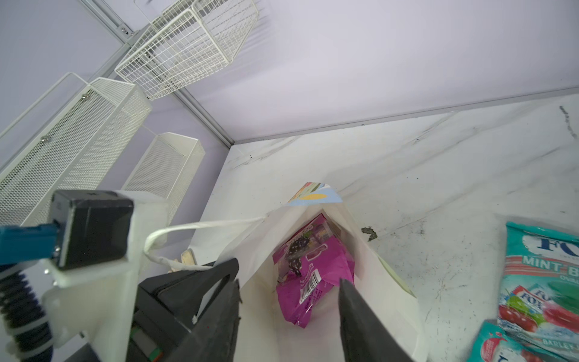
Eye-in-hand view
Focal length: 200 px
Q: Which of the purple grape packet @ <314, 260> or the teal packet @ <523, 317> does not have the other one to its right, from the camera's view?
(A) the teal packet
(B) the purple grape packet
A: A
Q: Putting the teal packet @ <523, 317> and the purple grape packet @ <314, 260> in a lunchbox without changing their sideways order in the image, on which side does the purple grape packet @ <314, 260> end up: right or left?
(A) right
(B) left
A: B
Q: Measuring in pixels up from the bottom edge of the photo, is the teal packet @ <523, 317> at a greater height than the purple grape packet @ <314, 260>?
(A) no
(B) yes
A: A
